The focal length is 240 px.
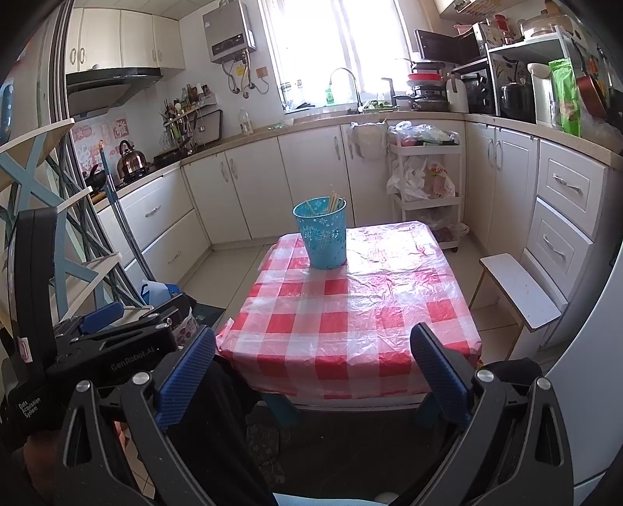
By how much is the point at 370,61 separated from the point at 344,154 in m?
0.987

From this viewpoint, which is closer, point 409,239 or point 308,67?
point 409,239

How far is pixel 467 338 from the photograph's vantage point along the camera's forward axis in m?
0.352

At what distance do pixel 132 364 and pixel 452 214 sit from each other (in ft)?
4.694

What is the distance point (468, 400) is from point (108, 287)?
0.766 meters

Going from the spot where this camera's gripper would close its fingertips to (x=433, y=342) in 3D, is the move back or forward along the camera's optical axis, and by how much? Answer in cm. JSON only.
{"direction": "back", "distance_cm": 3.5}

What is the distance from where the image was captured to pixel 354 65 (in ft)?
4.547

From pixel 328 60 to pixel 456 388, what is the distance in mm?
2107

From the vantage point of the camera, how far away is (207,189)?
152.9 cm

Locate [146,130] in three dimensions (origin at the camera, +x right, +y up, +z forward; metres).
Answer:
(-1.498, 1.172, 1.526)

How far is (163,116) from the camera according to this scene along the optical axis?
153.4 centimetres

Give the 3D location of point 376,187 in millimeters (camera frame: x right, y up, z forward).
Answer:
(378, 438, 1350)

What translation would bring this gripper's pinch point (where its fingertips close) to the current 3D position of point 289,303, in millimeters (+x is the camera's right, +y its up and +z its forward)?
(-55, -61, 414)

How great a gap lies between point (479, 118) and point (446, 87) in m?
0.430

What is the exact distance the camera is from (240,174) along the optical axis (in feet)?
4.728

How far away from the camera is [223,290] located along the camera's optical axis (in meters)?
1.375

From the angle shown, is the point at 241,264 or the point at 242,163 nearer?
the point at 242,163

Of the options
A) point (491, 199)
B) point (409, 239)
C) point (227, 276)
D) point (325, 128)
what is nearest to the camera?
point (409, 239)

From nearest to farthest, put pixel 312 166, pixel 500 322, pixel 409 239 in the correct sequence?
1. pixel 409 239
2. pixel 500 322
3. pixel 312 166

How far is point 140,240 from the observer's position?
1110 mm

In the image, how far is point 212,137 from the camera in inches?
66.12

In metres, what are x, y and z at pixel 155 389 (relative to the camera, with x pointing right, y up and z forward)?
(-0.058, -0.047, 0.064)

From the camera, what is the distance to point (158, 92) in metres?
1.417

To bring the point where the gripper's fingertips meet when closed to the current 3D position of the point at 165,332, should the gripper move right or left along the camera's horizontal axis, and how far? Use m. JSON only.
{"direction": "left", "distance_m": 0.079}

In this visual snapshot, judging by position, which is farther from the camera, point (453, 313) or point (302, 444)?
point (302, 444)

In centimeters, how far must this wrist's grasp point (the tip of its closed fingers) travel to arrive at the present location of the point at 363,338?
32.4

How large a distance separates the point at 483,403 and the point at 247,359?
44.0 cm
